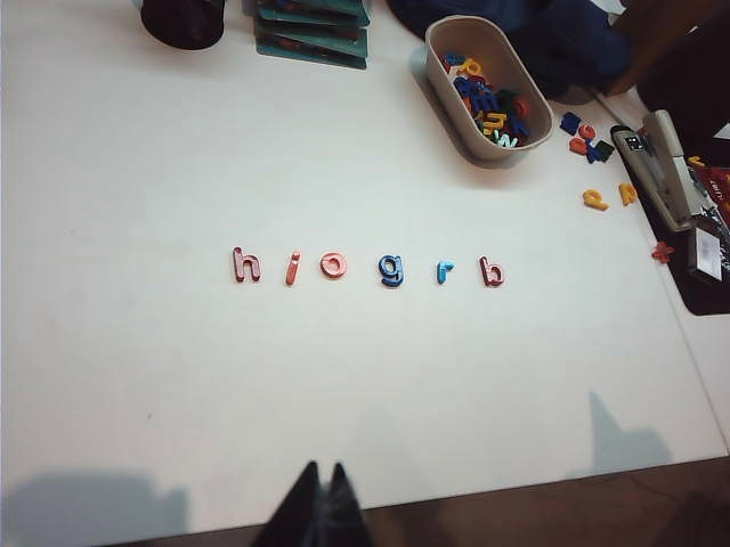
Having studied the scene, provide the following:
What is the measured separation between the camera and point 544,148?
0.672 m

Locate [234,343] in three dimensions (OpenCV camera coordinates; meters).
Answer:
(-0.117, 0.057, 0.431)

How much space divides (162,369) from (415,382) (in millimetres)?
214

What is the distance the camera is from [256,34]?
1.947 ft

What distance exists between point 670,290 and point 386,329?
38.0 cm

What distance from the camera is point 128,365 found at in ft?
1.307

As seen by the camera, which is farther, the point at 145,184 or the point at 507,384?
the point at 507,384

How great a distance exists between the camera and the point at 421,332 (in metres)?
0.494

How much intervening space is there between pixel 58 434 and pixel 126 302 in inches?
4.21

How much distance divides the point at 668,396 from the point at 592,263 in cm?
16.3

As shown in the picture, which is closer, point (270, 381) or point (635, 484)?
point (270, 381)

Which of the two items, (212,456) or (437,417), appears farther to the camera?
(437,417)

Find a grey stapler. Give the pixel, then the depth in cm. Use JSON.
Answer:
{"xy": [673, 171], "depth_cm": 66.3}

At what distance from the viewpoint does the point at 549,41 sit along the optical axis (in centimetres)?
64.2

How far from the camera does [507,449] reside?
1.539 ft

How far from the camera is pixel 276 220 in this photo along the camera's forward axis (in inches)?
19.53

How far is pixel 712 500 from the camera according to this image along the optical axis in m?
1.409

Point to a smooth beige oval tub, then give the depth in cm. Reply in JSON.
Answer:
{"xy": [479, 127], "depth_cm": 61.6}

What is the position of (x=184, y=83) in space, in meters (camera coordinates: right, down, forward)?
(-0.194, -0.195, 0.531)
